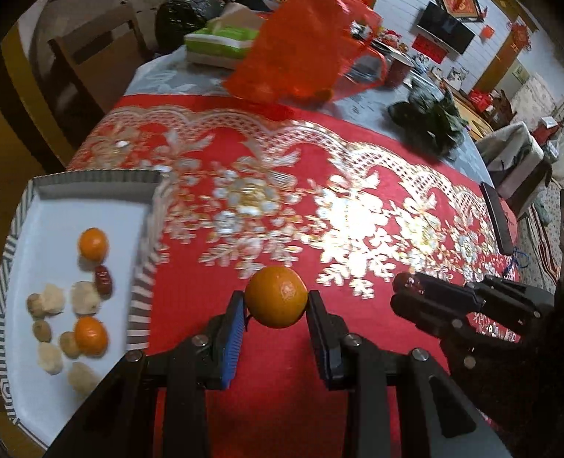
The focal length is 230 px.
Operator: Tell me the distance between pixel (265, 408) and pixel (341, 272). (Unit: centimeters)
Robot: Approximately 14.4 centimeters.
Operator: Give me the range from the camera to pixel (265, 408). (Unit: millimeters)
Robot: The depth is 145 millimeters.
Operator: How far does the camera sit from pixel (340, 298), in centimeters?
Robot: It's roughly 19.7 centimeters from the lens.
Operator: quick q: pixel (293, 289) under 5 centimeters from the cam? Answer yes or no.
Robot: no
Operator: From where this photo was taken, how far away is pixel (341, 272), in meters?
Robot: 0.208 meters from the camera.
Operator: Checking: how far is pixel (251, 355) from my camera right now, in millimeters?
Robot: 164 millimeters or so.
